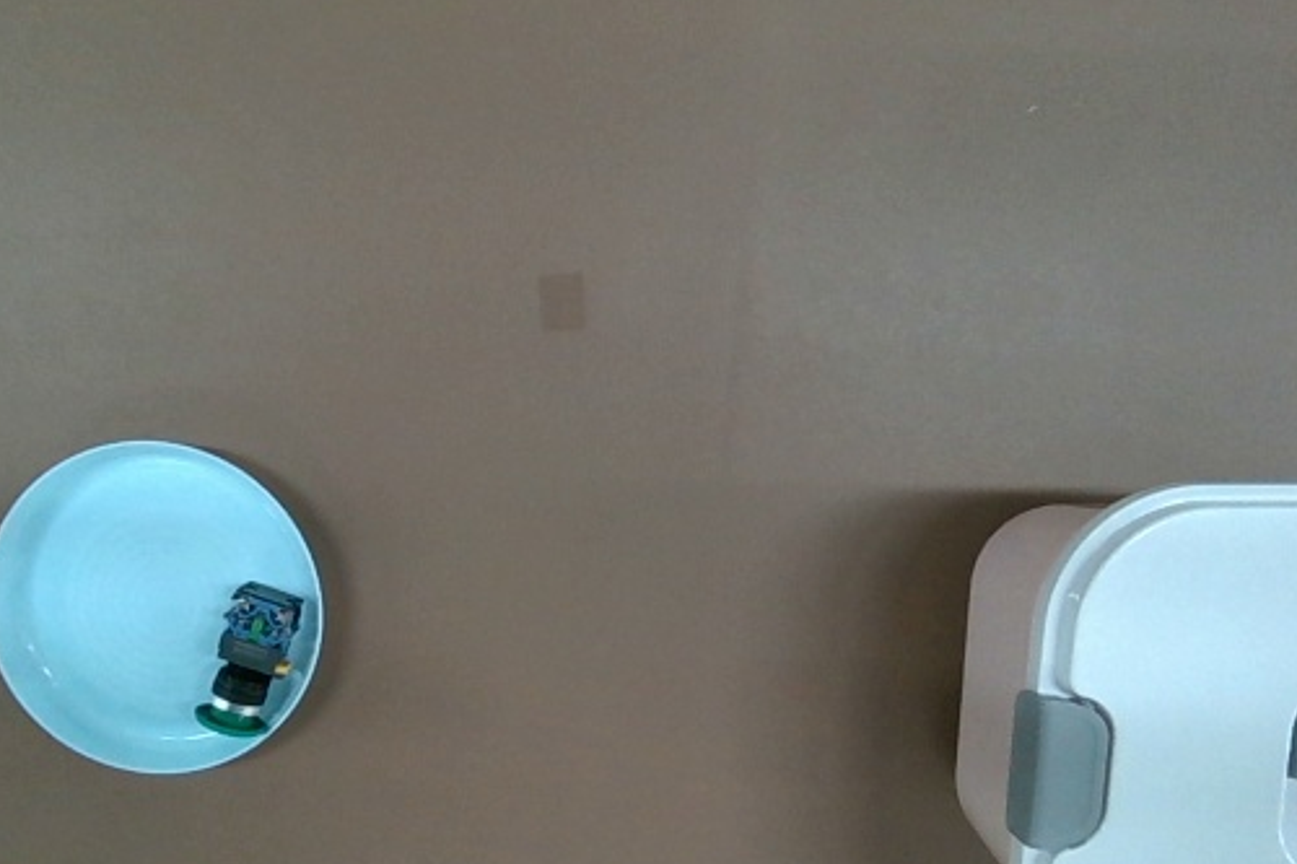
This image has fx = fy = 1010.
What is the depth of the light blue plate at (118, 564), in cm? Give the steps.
Real size ≈ 18.3 cm
Opposite edges: (154, 442), (154, 771)
Size in pixels = 771 − 442 = 329 px
Depth = focal length × real size / size in pixels = 1010 × 18.3 / 329 = 56.2 cm
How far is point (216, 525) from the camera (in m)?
0.551
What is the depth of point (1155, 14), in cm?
51.0
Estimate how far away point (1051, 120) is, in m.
0.519
